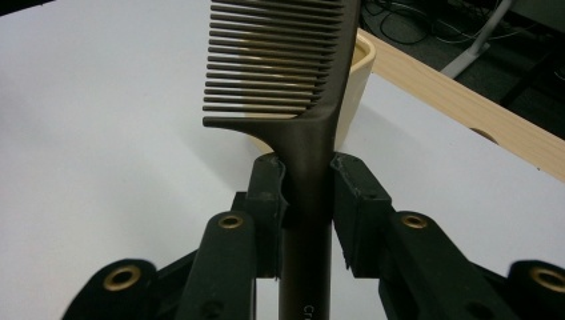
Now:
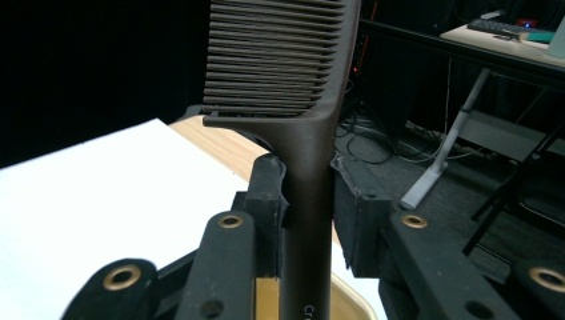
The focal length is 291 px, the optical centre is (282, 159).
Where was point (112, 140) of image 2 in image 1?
out of view
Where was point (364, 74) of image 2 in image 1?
out of view
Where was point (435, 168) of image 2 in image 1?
[473, 50]
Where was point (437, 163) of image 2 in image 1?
[477, 44]
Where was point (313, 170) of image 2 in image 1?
moved
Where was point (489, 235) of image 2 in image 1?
hidden
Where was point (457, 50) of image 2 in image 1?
out of view
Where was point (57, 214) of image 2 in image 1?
[121, 33]
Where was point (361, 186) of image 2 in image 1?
on the gripper
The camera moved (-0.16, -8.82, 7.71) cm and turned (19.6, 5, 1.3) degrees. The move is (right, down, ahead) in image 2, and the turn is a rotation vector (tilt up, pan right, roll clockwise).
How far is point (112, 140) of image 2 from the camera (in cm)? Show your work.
Same point in image 1: out of view, so can't triangulate
Estimated depth ≈ 43.6 cm
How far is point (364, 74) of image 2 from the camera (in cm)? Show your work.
Same point in image 1: out of view, so can't triangulate
Estimated depth ≈ 189.1 cm
